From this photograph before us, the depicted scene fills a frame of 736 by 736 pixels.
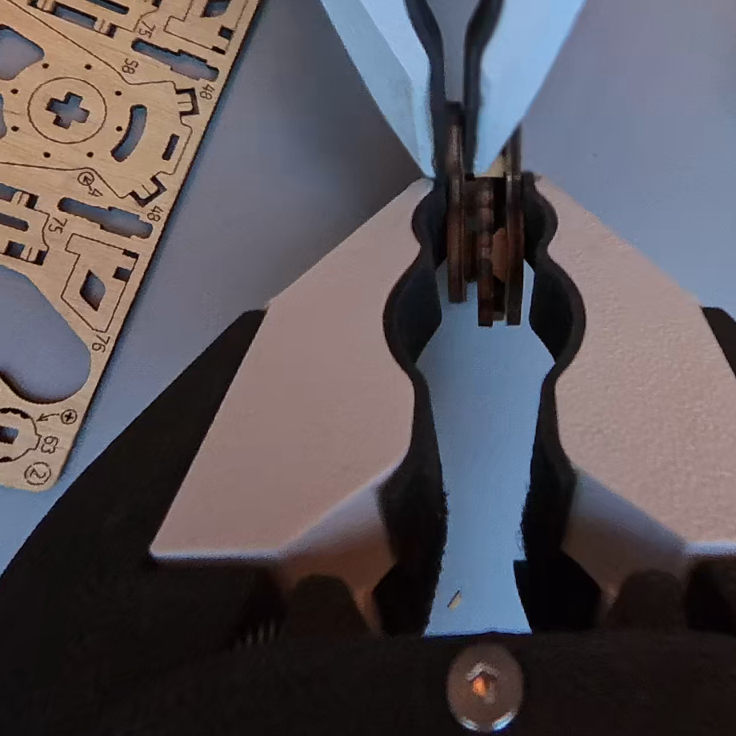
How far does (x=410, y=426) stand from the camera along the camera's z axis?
0.262ft

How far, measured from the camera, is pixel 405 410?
82 mm

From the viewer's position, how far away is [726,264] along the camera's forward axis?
0.579 feet

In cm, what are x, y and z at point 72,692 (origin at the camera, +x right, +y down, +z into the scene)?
(-2.3, 2.5, 6.6)

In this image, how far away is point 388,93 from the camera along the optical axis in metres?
0.107

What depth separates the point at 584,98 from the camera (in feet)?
0.545

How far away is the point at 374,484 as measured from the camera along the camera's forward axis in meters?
0.075

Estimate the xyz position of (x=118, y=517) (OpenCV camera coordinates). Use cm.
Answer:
(-2.4, 1.4, 7.8)

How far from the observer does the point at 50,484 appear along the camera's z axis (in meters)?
0.163

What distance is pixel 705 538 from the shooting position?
64 mm

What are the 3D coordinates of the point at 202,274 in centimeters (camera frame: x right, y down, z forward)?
(-3.7, -2.4, 16.3)

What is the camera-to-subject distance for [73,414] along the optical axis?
161 mm
